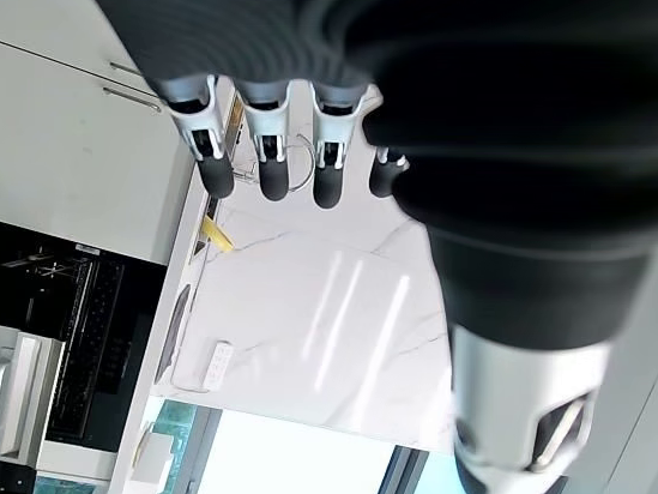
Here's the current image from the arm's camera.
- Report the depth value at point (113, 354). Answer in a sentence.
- Relative to the camera, point (113, 354) sits at a depth of 883 mm.
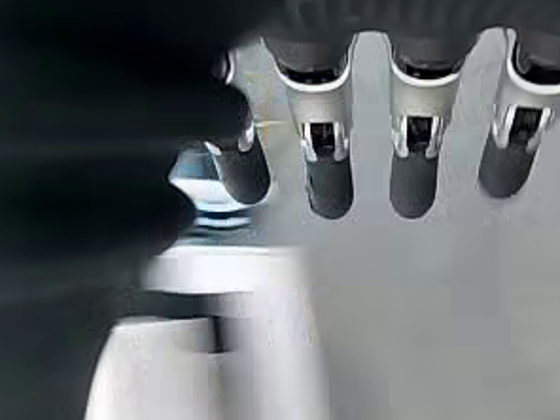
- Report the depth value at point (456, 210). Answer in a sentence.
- Relative to the camera, point (456, 210) sits at a depth of 838 mm.
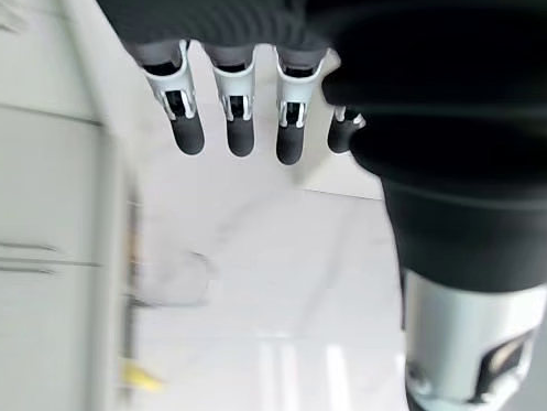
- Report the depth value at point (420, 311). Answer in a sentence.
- Relative to the camera, point (420, 311) sits at a depth of 85 mm.
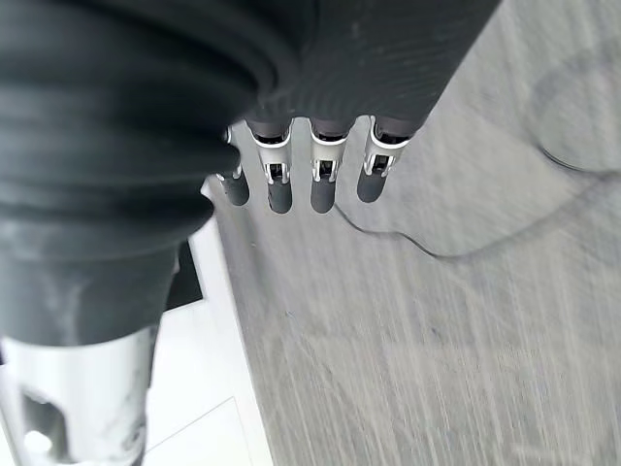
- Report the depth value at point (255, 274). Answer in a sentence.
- Relative to the camera, point (255, 274) sits at a depth of 1003 mm.
